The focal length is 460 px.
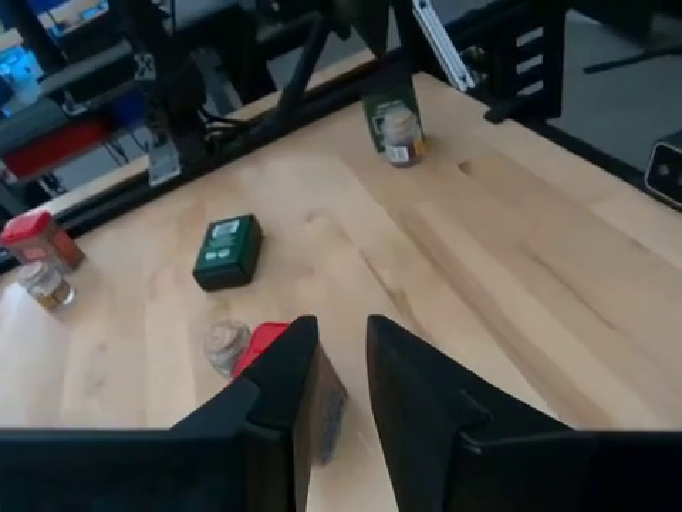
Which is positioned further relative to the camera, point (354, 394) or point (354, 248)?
point (354, 248)

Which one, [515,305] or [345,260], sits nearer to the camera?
[515,305]

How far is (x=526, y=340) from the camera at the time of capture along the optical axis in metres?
0.340

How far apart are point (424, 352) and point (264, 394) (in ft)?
0.105

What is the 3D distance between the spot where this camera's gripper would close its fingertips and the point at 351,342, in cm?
27.7

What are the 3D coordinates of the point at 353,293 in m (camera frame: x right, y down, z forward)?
(0.010, 0.034, 0.420)

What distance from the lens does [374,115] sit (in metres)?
0.542

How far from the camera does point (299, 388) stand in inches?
2.68

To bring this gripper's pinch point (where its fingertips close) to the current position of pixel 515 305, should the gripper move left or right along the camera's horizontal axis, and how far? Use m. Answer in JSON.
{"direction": "right", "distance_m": 0.132}

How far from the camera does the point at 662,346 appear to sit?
0.311m

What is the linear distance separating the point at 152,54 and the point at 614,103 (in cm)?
181.9

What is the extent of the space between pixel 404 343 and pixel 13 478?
2.61 inches

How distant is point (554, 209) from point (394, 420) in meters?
0.386

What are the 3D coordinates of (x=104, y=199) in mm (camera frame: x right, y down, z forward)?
(-370, -88, 689)

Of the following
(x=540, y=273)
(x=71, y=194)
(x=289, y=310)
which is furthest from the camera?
(x=71, y=194)

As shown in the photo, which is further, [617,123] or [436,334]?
[617,123]

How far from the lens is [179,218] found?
0.609m

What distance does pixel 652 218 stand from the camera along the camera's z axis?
0.386 m

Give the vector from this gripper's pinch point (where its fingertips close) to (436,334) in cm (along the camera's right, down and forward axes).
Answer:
(7.3, 4.1, 25.4)

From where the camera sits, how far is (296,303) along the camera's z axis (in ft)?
1.415

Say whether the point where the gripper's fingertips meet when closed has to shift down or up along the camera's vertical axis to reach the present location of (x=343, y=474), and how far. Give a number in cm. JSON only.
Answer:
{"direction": "down", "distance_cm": 12.5}

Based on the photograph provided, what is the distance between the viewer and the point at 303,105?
0.702 m

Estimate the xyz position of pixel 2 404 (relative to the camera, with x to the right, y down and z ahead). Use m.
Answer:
(-0.354, 0.155, 0.446)

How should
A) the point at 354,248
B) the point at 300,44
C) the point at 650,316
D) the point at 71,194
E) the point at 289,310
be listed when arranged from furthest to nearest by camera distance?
the point at 300,44, the point at 71,194, the point at 354,248, the point at 289,310, the point at 650,316

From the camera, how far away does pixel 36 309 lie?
0.555 meters

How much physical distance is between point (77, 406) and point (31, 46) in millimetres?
778

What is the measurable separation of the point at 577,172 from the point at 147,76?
510mm
